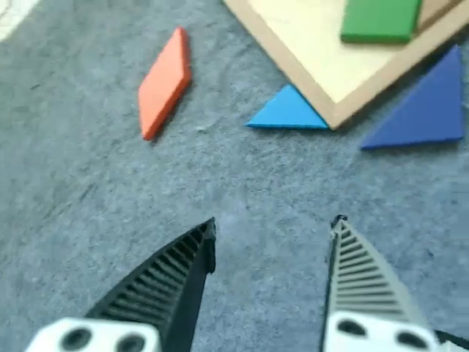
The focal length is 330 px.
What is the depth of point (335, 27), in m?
0.190
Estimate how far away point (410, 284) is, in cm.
17.7
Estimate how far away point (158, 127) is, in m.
0.227
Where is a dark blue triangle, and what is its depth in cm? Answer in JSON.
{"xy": [426, 111], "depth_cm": 16.9}
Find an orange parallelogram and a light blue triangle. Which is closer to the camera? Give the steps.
Orange parallelogram: pixel (165, 82), depth ≈ 22.1 cm
Light blue triangle: pixel (289, 112), depth ≈ 19.2 cm
Compare the depths: 19.2 < 22.1
Answer: light blue triangle
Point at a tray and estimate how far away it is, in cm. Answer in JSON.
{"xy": [308, 28], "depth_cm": 19.6}
